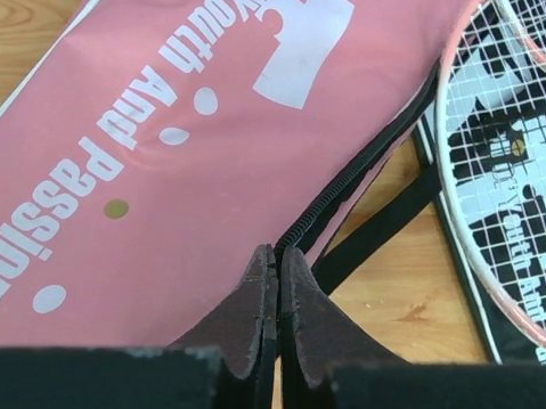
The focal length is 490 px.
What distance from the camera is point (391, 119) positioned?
29.6cm

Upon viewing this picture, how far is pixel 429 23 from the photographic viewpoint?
320mm

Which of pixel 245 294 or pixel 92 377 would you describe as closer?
pixel 92 377

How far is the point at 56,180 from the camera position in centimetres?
23.0

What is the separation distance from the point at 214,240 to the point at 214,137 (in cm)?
5.5

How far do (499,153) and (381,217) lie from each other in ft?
0.35

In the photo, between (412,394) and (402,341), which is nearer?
(412,394)

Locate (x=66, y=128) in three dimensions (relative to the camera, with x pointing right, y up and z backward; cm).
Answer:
(-9.8, 3.6, -23.6)

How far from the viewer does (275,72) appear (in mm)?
279

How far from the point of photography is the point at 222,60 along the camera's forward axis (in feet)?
0.88

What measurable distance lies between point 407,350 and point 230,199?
175mm

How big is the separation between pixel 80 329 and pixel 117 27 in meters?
0.15

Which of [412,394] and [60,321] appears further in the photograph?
[60,321]

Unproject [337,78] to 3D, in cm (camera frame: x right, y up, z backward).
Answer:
(3.9, 7.5, -29.2)

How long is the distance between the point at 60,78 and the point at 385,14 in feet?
0.65

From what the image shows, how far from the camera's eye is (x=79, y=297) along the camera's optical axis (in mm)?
223

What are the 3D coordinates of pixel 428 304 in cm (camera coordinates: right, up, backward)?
(10.9, -7.1, -34.5)

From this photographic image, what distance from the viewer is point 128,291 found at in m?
0.23

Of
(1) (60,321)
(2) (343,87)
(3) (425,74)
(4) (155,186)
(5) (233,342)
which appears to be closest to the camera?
(5) (233,342)

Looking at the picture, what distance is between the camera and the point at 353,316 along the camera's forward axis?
0.33 m

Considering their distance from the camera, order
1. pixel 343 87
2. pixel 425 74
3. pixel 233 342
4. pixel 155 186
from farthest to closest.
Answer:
pixel 425 74
pixel 343 87
pixel 155 186
pixel 233 342

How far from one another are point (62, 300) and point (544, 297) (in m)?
0.32

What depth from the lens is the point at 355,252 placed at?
12.55 inches
